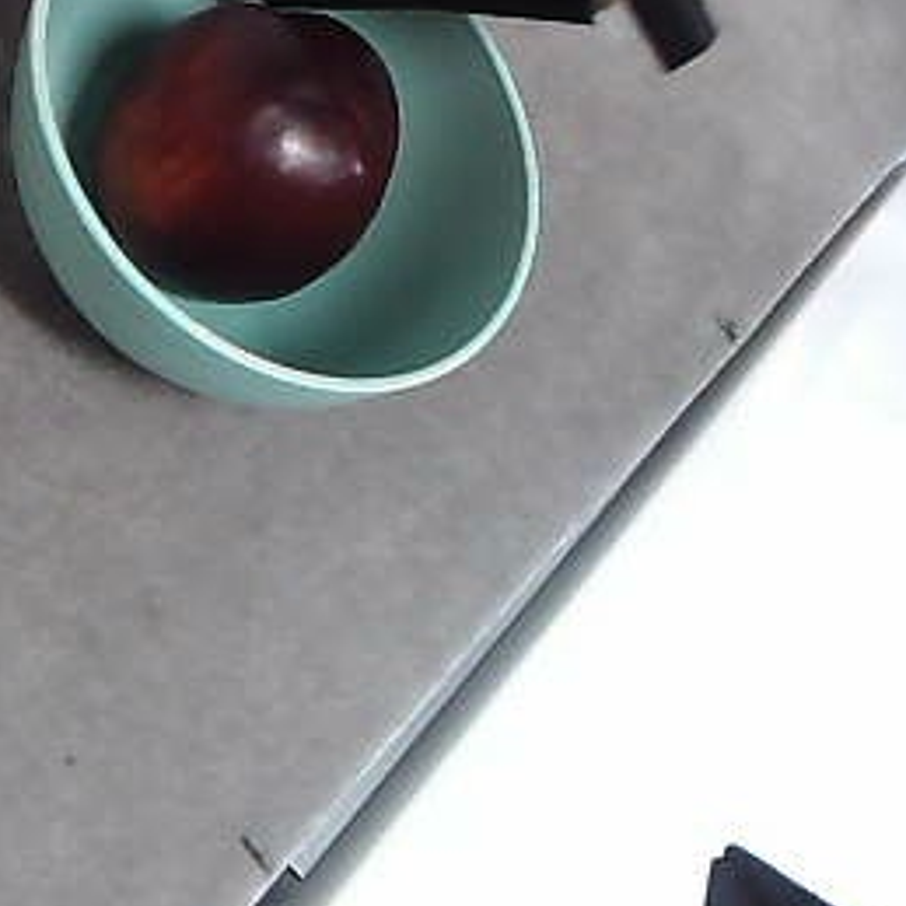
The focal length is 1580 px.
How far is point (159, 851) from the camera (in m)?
0.330
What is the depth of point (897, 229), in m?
0.511
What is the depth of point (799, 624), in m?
0.440
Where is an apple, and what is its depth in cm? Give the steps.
Pixel: (250, 145)
Endpoints: (225, 298), (268, 7)
Apparent size = √((268 − 225)² + (298 − 7)²) = 294 px
Actual size ≈ 6.0 cm
Depth = focal length × actual size / apparent size = 1580 × 6.0 / 294 = 32.2 cm
